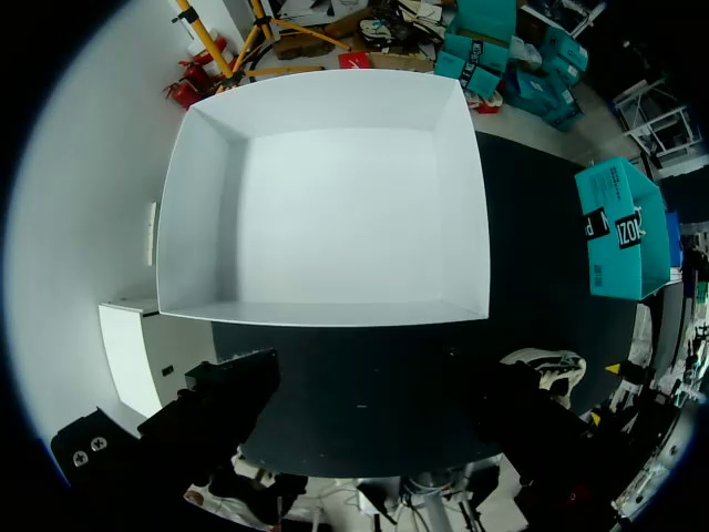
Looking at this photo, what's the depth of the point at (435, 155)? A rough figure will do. 34 centimeters
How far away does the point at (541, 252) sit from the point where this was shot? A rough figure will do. 34 centimeters
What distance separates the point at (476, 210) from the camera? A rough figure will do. 22 centimeters
